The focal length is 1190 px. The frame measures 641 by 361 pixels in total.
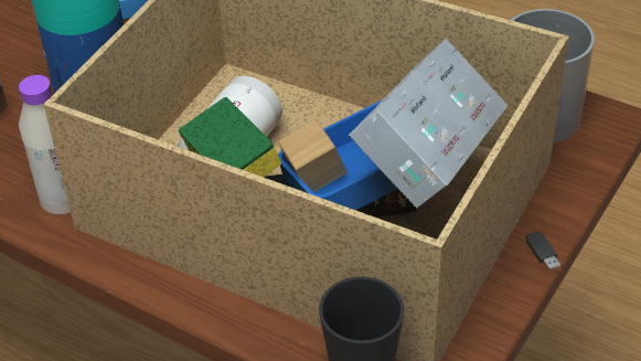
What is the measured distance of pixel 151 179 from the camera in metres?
1.09

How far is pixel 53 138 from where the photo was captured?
3.688ft

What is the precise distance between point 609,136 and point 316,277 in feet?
1.34

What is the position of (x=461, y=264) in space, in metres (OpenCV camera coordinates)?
(0.122, 0.073, 1.040)

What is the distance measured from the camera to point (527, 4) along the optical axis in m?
2.53

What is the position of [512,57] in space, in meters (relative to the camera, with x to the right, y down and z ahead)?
(0.189, -0.121, 1.183)

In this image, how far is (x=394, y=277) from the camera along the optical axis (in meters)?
1.01

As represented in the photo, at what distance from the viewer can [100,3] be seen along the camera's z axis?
1183 mm

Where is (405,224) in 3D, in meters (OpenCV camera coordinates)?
(0.085, 0.044, 1.202)

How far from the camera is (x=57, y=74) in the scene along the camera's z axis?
1.24 meters

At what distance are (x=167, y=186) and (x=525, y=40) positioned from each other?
1.229 feet

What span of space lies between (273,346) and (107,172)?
0.23 m

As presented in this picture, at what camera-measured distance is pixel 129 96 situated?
3.995ft

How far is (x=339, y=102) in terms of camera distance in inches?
52.65

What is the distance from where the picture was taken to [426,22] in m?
1.21
